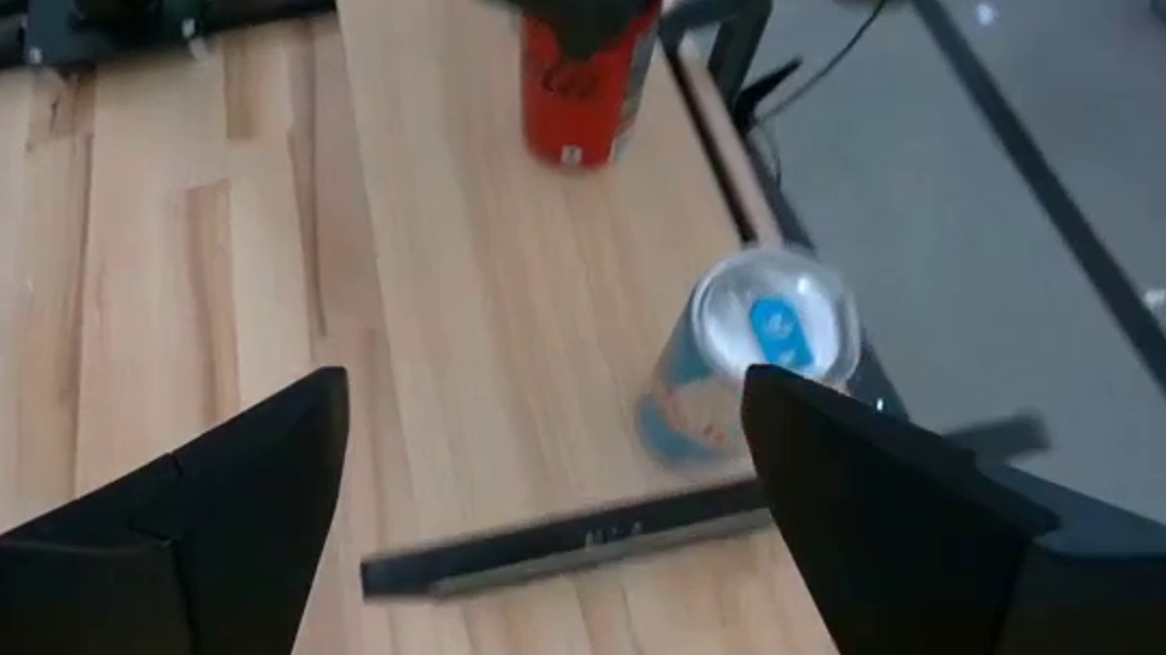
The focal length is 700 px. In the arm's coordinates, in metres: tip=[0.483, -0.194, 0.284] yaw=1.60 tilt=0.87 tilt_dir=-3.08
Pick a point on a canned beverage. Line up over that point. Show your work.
Canned beverage: pixel (768, 313)
Where the gripper would land: (544, 514)
Offset right in the picture: about 0.072 m
Offset up in the picture: about 0.059 m
Picture right, in the arm's axes = (cos(yaw), sin(yaw)) = (cos(1.60), sin(1.60)) = (-0.029, 1.000)
Picture up, in the arm's axes = (-sin(yaw), cos(yaw)) = (-1.000, -0.029)
Move = offset right * picture right + offset up * picture up = 0.072 * (-0.029, 1.000) + 0.059 * (-1.000, -0.029) = (-0.061, 0.070) m
Goal = tip + move = (0.483, -0.194) + (-0.061, 0.070) = (0.422, -0.124) m
Distance to move = sqrt((-0.061)^2 + 0.070^2) = 0.093 m
Already lined up (within 0.02 m)? 0.093 >= 0.02, so no
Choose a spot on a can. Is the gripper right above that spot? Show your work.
Can: pixel (583, 93)
Where the gripper would land: (544, 514)
Offset right in the picture: about 0.027 m
Offset up in the picture: about 0.201 m
Picture right, in the arm's axes = (cos(yaw), sin(yaw)) = (cos(1.60), sin(1.60)) = (-0.029, 1.000)
Picture up, in the arm's axes = (-sin(yaw), cos(yaw)) = (-1.000, -0.029)
Move = offset right * picture right + offset up * picture up = 0.027 * (-0.029, 1.000) + 0.201 * (-1.000, -0.029) = (-0.202, 0.021) m
Goal = tip + move = (0.483, -0.194) + (-0.202, 0.021) = (0.281, -0.173) m
Distance to move = sqrt((-0.202)^2 + 0.021^2) = 0.203 m
Lined up (within 0.02 m)? 0.203 >= 0.02, so no
